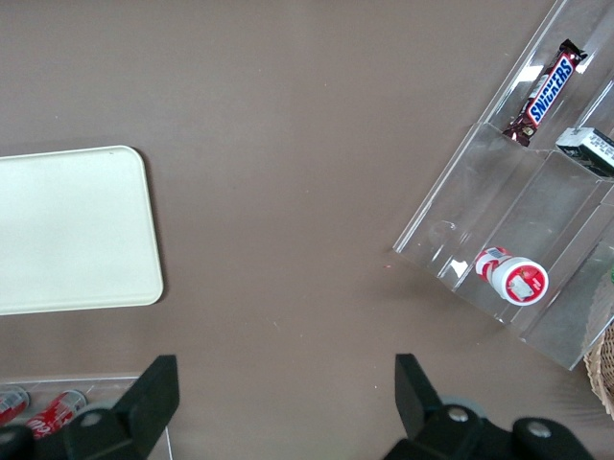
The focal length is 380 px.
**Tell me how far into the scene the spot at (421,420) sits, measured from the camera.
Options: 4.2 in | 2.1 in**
4.2 in

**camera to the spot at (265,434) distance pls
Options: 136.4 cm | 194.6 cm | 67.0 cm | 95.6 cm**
67.0 cm

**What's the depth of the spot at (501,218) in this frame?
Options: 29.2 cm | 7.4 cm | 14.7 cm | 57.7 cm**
57.7 cm

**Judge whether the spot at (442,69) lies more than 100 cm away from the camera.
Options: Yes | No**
No

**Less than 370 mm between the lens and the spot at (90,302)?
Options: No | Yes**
No

